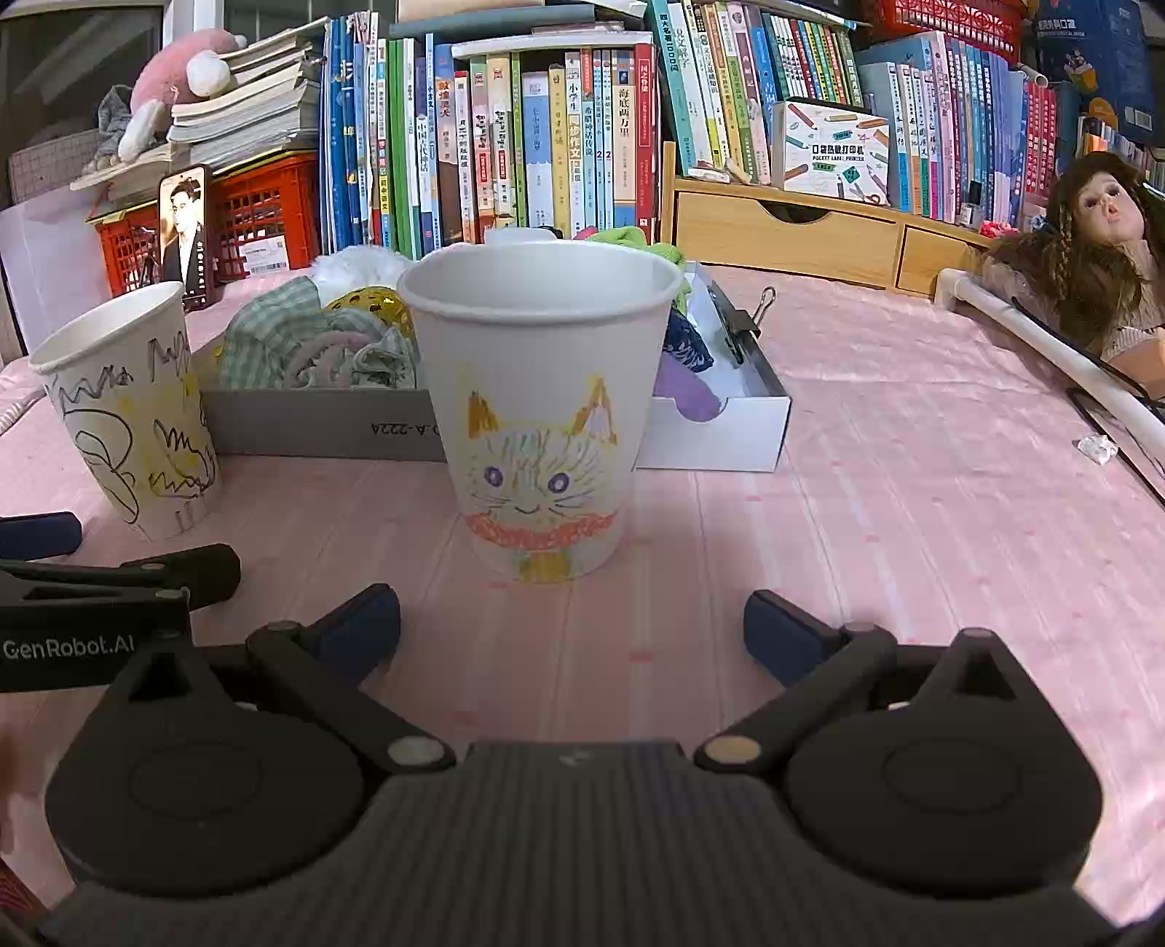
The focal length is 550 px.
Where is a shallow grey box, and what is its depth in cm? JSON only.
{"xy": [321, 430], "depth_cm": 21.1}
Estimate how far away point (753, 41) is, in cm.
42.4
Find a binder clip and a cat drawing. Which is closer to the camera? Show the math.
Binder clip: pixel (743, 321), depth ≈ 26.8 cm
Cat drawing: pixel (527, 477), depth ≈ 14.0 cm
Comparison: 14.0 < 26.8
Closer: cat drawing
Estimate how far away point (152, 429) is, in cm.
15.6
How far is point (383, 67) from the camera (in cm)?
42.3
